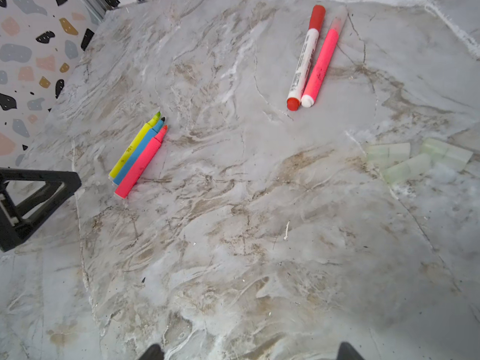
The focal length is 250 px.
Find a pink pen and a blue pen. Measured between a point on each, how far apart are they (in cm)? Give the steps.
Pink pen: pixel (139, 166), depth ≈ 35.8 cm
Blue pen: pixel (153, 131), depth ≈ 36.9 cm
Offset across the image ≈ 5.4 cm
Depth offset = 36.9 - 35.8 = 1.1 cm
Distance = √(offset across the image² + depth offset²) = √(5.4² + 1.1²) = 5.5 cm
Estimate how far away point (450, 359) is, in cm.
17.4
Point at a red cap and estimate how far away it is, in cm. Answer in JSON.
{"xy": [315, 18], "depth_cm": 31.5}
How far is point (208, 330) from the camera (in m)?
0.248
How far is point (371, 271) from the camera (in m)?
0.211
